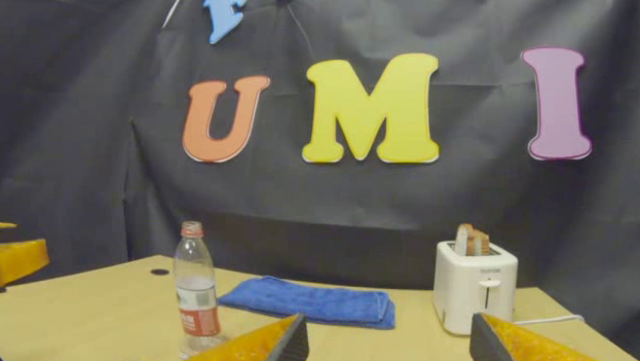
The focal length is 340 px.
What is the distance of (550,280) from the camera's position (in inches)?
24.48

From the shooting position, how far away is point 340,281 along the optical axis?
839mm

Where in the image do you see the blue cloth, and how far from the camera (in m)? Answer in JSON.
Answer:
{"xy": [308, 303], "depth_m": 0.649}

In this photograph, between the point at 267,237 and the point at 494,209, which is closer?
the point at 494,209

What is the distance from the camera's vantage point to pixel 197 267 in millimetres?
429

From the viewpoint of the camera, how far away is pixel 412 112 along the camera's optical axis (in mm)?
774

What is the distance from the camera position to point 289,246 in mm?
875

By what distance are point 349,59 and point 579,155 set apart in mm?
669

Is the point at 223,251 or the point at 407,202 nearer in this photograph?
the point at 407,202

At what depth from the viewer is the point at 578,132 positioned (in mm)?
563

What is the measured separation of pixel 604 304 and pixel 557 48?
736 mm

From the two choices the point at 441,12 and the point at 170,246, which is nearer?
the point at 441,12

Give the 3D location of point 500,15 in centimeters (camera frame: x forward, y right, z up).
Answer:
(68.2, 45.8, 50.9)

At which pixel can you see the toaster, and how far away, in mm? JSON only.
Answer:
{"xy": [474, 286], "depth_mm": 474}

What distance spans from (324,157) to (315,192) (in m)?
0.106

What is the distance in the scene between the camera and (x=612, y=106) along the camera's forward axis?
0.519 m

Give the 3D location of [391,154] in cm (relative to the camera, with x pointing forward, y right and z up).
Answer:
(79.2, 17.5, 7.1)

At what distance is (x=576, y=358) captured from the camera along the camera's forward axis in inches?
2.92

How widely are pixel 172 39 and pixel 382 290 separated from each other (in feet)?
4.486
